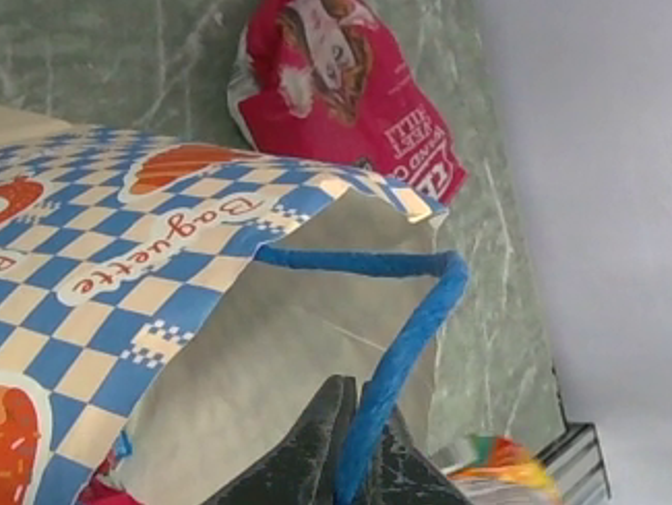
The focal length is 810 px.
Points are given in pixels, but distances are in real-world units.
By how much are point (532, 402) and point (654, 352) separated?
0.470 ft

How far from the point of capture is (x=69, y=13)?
0.516 meters

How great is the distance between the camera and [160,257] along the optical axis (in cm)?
19.3

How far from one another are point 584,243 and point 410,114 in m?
0.309

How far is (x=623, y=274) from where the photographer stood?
841 millimetres

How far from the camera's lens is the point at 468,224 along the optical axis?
30.91 inches

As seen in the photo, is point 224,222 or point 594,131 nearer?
point 224,222

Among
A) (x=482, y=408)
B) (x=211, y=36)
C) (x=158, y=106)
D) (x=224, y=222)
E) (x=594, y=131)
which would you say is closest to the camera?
(x=224, y=222)

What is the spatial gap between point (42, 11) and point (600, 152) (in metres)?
0.556

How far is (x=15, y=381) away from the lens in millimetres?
171

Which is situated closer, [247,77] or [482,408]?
[247,77]

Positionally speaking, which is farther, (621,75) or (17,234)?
(621,75)

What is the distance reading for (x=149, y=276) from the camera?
0.616ft

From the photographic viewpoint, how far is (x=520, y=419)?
80.6cm

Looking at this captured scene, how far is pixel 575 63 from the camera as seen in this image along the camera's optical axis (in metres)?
0.826

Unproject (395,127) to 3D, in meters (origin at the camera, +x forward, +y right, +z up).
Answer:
(0.650, 0.049, 0.099)

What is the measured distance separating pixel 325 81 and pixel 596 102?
14.36 inches

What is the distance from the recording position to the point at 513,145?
896 millimetres

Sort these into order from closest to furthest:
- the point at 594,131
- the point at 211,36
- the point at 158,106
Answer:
the point at 158,106, the point at 211,36, the point at 594,131

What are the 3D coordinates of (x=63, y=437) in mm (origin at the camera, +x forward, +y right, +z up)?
(160, -53, -36)

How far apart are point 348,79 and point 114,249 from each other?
437 mm

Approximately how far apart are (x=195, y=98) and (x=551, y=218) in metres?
0.462

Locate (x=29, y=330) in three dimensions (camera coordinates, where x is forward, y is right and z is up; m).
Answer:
(0.182, -0.067, -0.017)
